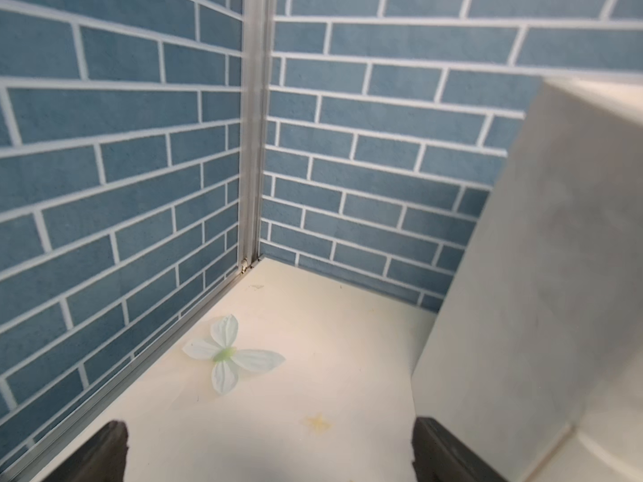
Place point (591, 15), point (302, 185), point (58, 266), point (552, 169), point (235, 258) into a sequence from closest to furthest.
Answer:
1. point (552, 169)
2. point (58, 266)
3. point (591, 15)
4. point (302, 185)
5. point (235, 258)

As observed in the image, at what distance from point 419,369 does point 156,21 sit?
42.9cm

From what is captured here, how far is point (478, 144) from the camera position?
41.9 cm

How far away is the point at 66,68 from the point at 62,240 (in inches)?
5.18

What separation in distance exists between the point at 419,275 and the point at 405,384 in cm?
18.7

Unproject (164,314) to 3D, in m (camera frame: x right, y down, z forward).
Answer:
(-0.225, 0.099, 0.391)

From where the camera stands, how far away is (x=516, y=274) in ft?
0.680

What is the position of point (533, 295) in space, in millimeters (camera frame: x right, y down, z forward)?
(112, 29, 187)

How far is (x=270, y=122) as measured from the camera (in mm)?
485

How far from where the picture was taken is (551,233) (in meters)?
0.183

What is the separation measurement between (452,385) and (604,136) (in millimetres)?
181

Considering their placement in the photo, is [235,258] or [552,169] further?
[235,258]

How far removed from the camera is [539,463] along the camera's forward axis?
0.515 ft

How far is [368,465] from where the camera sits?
0.265 metres

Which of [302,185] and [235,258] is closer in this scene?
[302,185]

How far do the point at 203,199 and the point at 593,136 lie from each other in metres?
0.387

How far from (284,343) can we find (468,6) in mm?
416

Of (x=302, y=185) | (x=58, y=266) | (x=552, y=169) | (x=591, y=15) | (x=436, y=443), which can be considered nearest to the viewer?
(x=436, y=443)

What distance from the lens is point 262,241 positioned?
0.569 m

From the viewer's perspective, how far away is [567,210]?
17.4cm

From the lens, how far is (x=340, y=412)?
0.303 metres

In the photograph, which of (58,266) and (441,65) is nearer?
(58,266)

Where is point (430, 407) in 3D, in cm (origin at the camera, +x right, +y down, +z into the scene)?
(9.6, 14.4, 29.2)
